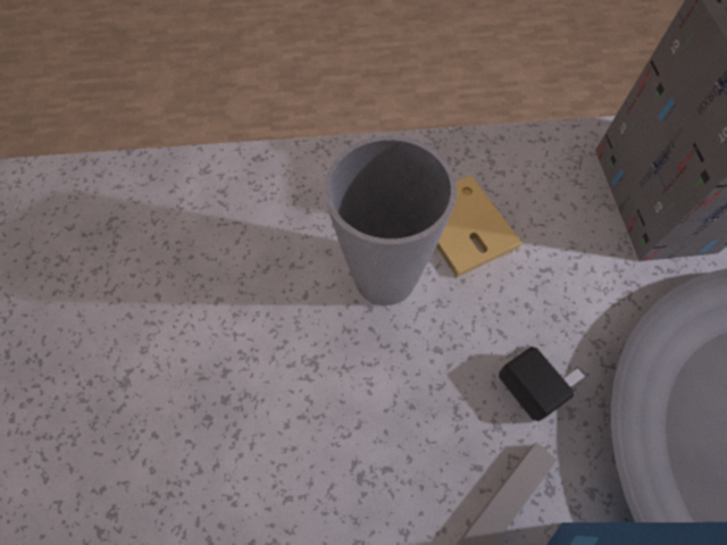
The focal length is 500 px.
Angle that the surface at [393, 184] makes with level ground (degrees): 84°
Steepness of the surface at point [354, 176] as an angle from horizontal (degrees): 84°
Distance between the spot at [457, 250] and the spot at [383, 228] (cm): 6 centimetres
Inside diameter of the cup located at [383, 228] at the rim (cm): 7 centimetres
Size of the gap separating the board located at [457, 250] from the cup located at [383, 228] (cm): 2 centimetres
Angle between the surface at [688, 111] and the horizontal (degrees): 90°
